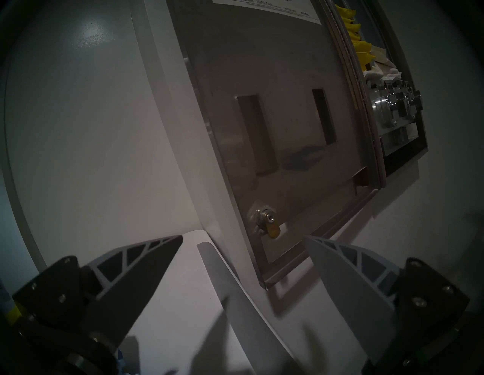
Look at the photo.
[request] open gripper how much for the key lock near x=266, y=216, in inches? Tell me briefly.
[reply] roughly 0.8 inches
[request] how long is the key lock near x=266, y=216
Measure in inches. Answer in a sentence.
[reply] That's around 1.3 inches.
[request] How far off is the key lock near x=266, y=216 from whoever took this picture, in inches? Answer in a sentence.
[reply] The key lock near x=266, y=216 sits about 7.5 inches away.
